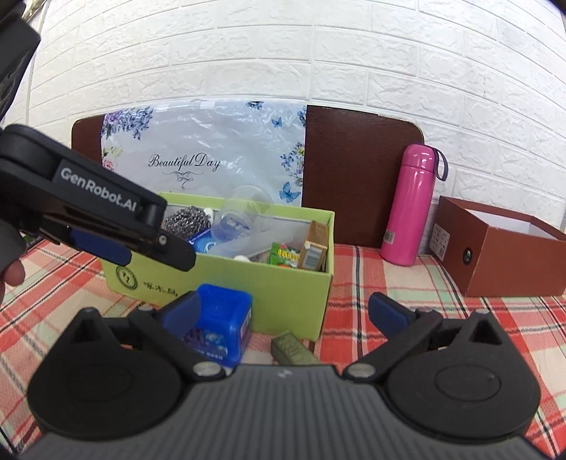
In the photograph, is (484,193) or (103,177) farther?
(484,193)

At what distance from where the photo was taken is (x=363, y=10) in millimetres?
350

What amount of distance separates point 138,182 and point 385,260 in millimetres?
528

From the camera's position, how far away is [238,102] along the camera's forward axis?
43.8 cm

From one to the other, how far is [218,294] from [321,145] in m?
0.32

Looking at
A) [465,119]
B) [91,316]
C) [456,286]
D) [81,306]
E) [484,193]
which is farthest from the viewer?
[484,193]

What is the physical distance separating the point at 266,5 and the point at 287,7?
4.2cm

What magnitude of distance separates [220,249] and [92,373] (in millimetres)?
246

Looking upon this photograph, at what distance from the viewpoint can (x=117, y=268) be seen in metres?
0.27

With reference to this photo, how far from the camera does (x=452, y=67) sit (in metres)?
0.35

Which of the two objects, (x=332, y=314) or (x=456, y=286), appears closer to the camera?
(x=332, y=314)

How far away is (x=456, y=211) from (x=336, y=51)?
34.9 centimetres

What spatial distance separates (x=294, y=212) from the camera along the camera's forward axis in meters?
0.37

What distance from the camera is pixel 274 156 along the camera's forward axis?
456 millimetres

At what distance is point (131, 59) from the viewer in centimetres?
45.0

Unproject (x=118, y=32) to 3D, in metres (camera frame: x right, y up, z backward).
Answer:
(-0.420, 0.501, -0.425)

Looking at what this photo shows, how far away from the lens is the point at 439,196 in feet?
1.46

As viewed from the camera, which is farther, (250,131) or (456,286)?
(250,131)

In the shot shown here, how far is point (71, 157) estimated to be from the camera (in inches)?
2.73

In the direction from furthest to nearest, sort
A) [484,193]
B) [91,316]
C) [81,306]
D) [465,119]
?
[484,193]
[465,119]
[81,306]
[91,316]

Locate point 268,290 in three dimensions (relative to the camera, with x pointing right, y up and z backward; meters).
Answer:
(-0.014, -0.056, -0.235)

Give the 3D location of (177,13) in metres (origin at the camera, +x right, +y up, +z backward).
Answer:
(-0.235, 0.476, -0.400)

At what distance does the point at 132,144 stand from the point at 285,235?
0.40m
